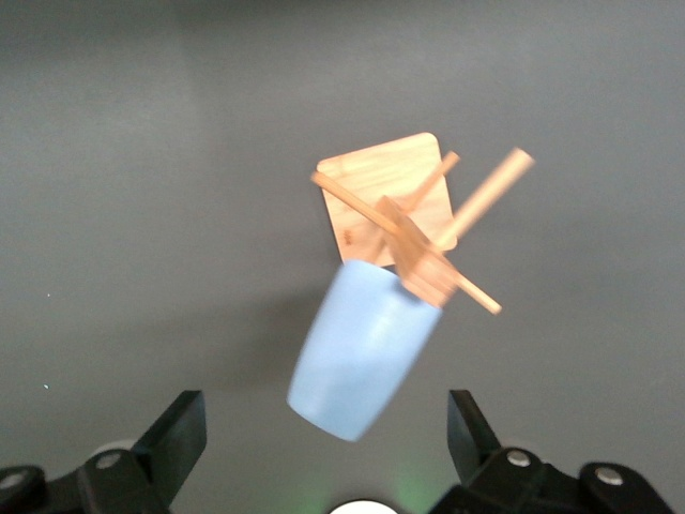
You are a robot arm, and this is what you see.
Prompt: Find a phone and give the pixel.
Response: phone not visible

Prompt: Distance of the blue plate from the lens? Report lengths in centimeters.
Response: no blue plate visible

Prompt: Where in the image do you see the cup, and how far from the camera (in centimeters)?
Response: [366, 349], 26.0 centimetres

